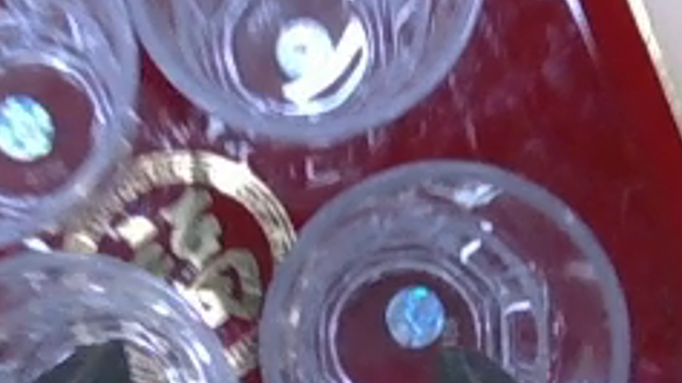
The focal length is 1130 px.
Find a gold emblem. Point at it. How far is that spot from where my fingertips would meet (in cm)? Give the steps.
Where the fingertips would meet: at (280, 369), depth ≈ 14.9 cm
Gold emblem: at (191, 217), depth ≈ 26.3 cm
Forward = object depth - fingertip depth = 26.3 - 14.9 = 11.4 cm
Right of the fingertips ≈ -2.5 cm
Down from the fingertips ≈ -2.3 cm
Distance = √(forward² + right² + down²) = √(11.4² + (-2.5)² + (-2.3)²) = 11.9 cm
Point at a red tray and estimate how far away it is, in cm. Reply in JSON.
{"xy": [556, 93], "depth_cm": 26.8}
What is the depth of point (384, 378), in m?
0.260
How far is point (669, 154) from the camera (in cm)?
25.8
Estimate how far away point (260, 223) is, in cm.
26.4
